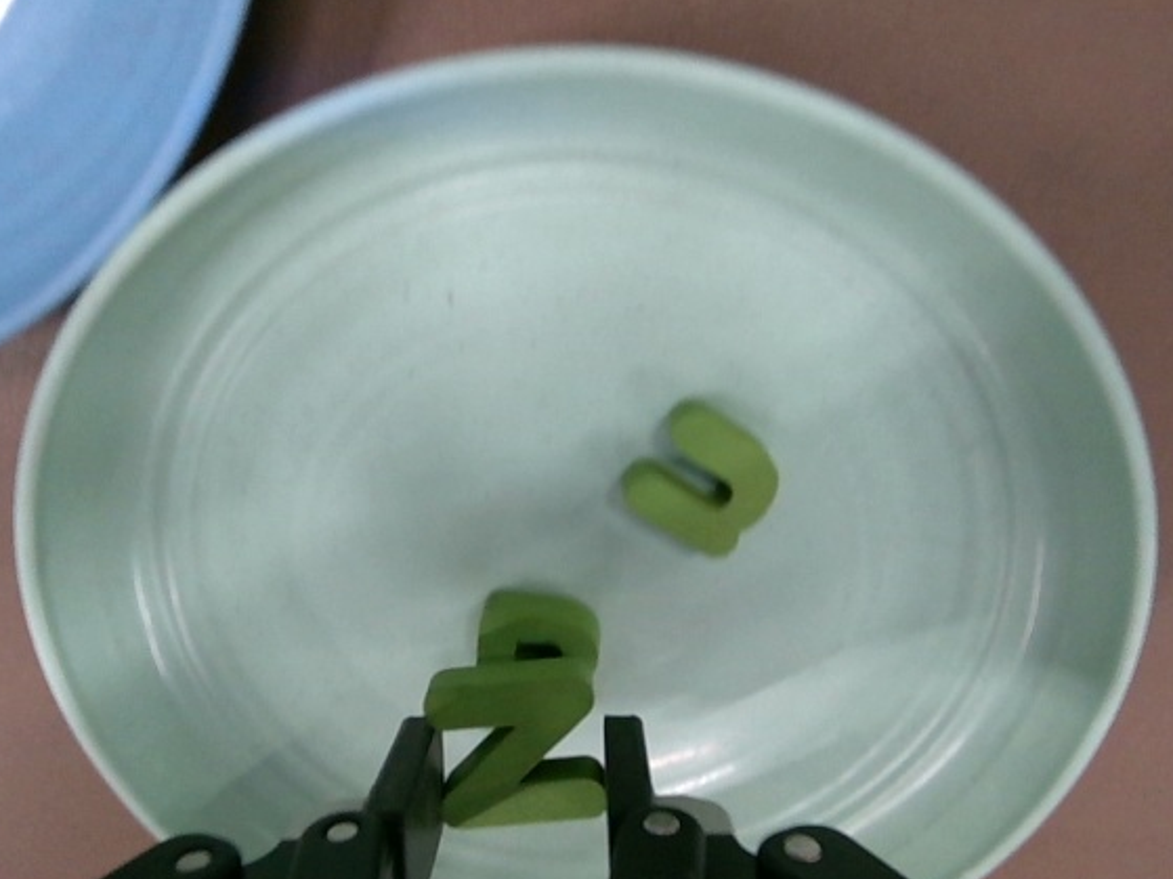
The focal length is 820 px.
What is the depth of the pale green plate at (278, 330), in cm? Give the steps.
True size ≈ 17.8 cm
Edges: (25, 428), (1152, 496)
Size in pixels = sqrt((1152 - 25)^2 + (496 - 428)^2) = 1129 px
Distance = focal length * true size / size in pixels = 820 * 17.8 / 1129 = 12.9 cm
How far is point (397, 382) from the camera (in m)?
0.149
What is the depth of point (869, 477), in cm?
15.3
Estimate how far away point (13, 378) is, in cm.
15.6
